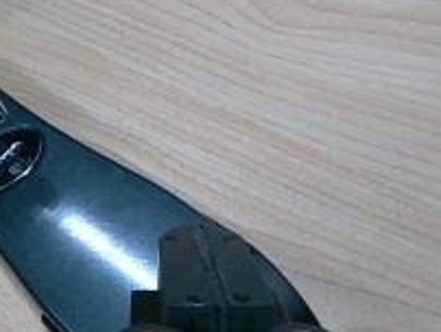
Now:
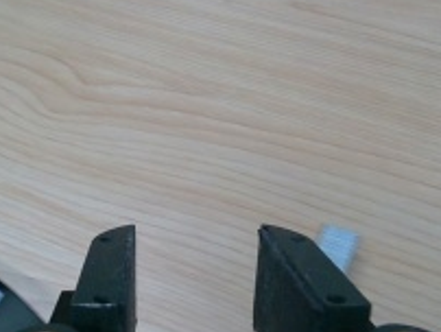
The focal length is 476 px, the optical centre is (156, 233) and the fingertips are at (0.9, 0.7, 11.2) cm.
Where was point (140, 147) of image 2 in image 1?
[408, 73]
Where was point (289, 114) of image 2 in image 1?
out of view
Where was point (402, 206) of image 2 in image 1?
out of view
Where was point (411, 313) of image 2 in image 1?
out of view
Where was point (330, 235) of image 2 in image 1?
out of view
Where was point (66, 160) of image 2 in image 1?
[300, 84]
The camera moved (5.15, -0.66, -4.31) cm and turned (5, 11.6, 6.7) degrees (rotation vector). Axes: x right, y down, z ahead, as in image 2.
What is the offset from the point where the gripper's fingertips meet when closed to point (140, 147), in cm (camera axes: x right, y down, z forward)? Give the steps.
Same point in image 1: (408, 73)
Lens distortion: small
Corrected for the turn = (408, 73) rotated by (-5, -11.6, -6.7) degrees = (275, 108)
Shift in x = 275 - 140 = 135 px
Pixels from centre = 275 - 156 = 119 px
Depth = (focal length * move right - pixels from centre * move ahead) / shift = (476 * 5.15 - 119 * (-4.31)) / 135 = (2451.4 - (-512.89)) / 135 = 2964.29 / 135 = 22.0 cm
Right of the camera = (x - centre x) * depth / focal length = (140 - 156) * 22.0 / 476 = -0.7 cm
Down from the camera = (y - centre y) * depth / focal length = (147 - 233) * 22.0 / 476 = -4.0 cm
From the fingertips = (right, down, depth) - fingertips = (-0.7, -4.0, 22.0) - (0.9, 0.7, 11.2) = (-1.6, -4.7, 10.8) cm
Is that point where the fingertips would close? no
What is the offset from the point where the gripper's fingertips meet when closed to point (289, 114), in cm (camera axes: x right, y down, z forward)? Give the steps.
Same point in image 1: out of view, so can't triangulate
Depth by eye ≈ 21.9 cm
Right of the camera = (x - centre x) * depth / focal length = (289 - 156) * 21.9 / 476 = 6.1 cm
Down from the camera = (y - centre y) * depth / focal length = (114 - 233) * 21.9 / 476 = -5.5 cm
From the fingertips = (right, down, depth) - fingertips = (6.1, -5.5, 21.9) - (0.9, 0.7, 11.2) = (5.2, -6.2, 10.7) cm
Is that point where the fingertips would close? no
